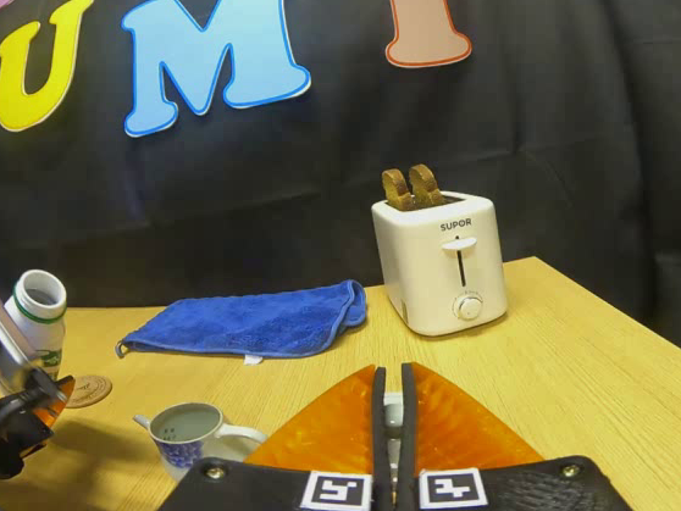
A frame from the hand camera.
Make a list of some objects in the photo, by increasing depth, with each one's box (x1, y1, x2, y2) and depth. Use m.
- blue and white cup: [133, 402, 267, 482], 0.201 m
- round wooden coaster: [67, 374, 112, 407], 0.325 m
- white toaster: [371, 191, 508, 335], 0.410 m
- blue cloth: [116, 279, 366, 357], 0.462 m

